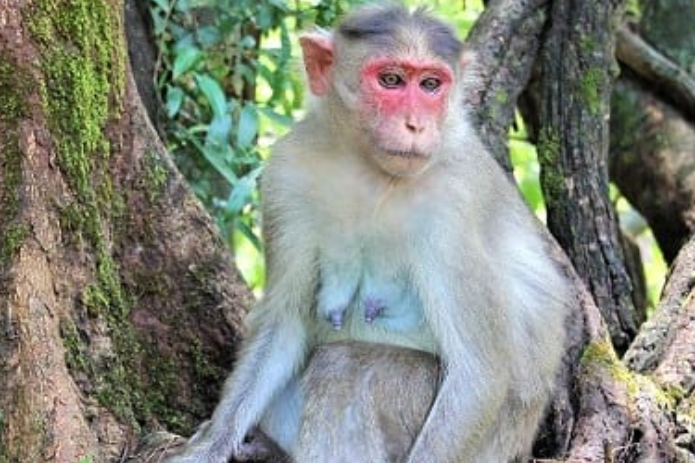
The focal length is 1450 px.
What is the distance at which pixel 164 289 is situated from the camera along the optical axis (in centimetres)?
438

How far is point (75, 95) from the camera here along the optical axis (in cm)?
404

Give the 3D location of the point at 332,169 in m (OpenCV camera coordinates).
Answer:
(-0.04, -0.18, 4.20)

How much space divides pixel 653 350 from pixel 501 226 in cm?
107

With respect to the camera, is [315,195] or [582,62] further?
[582,62]

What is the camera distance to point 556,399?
4683 millimetres

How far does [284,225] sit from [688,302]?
1.69 m

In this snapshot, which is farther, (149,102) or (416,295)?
(149,102)

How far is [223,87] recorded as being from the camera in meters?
6.33

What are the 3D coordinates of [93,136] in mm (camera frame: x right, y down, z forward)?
(-724, -272, 4121)

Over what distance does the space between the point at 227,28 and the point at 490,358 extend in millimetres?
2467

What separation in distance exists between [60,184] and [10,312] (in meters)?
0.40

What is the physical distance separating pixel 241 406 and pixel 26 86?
3.57 ft

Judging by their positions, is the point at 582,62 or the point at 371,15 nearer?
the point at 371,15

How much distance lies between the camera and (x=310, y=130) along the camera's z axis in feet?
14.2

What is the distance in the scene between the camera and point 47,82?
3.97 m

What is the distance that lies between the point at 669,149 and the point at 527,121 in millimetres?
699

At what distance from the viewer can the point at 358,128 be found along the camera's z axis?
4144mm

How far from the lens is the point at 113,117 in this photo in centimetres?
424

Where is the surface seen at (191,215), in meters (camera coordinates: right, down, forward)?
(-0.48, -0.05, 4.47)

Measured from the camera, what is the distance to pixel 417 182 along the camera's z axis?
13.4ft
